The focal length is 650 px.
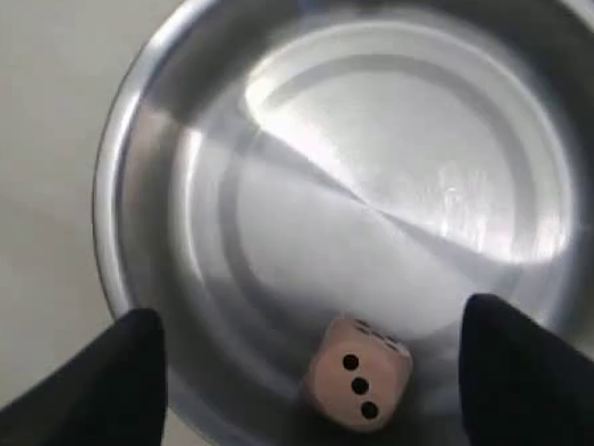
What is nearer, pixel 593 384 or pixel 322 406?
pixel 593 384

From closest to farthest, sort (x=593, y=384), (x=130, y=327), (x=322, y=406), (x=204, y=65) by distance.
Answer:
(x=593, y=384) < (x=130, y=327) < (x=322, y=406) < (x=204, y=65)

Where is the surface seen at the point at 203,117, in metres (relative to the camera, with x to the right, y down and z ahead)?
(-0.037, -0.041, 0.251)

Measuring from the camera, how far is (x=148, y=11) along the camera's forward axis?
0.848ft

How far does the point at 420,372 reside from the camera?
23.8cm

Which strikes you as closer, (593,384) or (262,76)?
(593,384)

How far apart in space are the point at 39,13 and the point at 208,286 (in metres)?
0.132

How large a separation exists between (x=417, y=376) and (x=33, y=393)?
17.2 centimetres

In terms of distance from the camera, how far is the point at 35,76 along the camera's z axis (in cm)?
26.2

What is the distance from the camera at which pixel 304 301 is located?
0.813 ft

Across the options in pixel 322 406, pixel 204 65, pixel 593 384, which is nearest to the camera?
pixel 593 384

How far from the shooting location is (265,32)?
23.9 centimetres

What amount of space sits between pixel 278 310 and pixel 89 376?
159 mm

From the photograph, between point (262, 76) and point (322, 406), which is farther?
point (262, 76)

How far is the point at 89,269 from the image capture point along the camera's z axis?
0.255 metres

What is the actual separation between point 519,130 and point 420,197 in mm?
43

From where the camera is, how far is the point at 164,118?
235mm

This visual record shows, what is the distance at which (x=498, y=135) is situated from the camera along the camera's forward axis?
24.1cm

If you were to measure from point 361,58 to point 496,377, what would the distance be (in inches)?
6.60

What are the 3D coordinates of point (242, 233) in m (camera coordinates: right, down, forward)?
(-0.021, 0.004, 0.252)

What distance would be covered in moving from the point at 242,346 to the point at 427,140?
0.103 meters

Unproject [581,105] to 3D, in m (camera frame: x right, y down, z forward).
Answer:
(0.094, -0.039, 0.219)

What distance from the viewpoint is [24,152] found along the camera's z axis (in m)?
0.261
